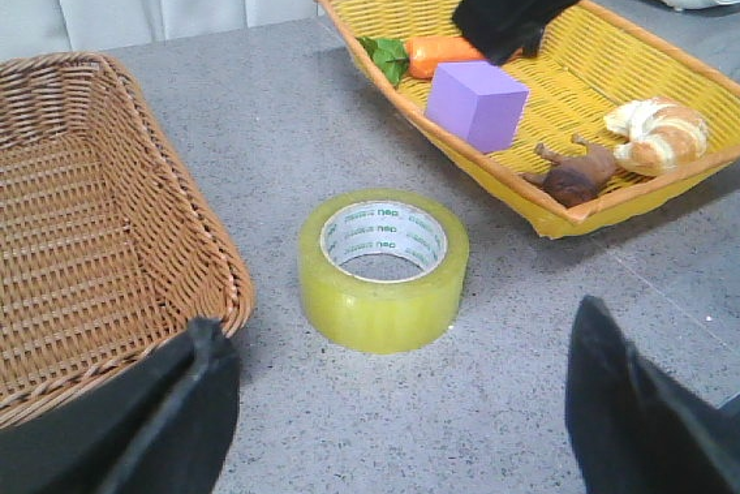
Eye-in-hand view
Q: The yellow basket seen at (597, 63) lands on which side, left or right, if the image is flipped side-to-side?
A: left
Q: Shove the tape toward the purple block seen at (476, 99): does it go left or right in this picture?
A: right
Q: Suppose the purple block seen at (476, 99) was accidentally set down in the tape's spot. To return it, should it go right or left in this view?
A: right
Q: Reading the image from its top edge downward, does the purple block seen at (476, 99) come before the tape?
A: yes
Q: If this photo were flipped upside down, would the tape appear above the purple block seen at (476, 99)?
A: yes
Q: Relative to the brown basket seen at (117, 252), is the camera's pointing error a rightward one?
A: yes
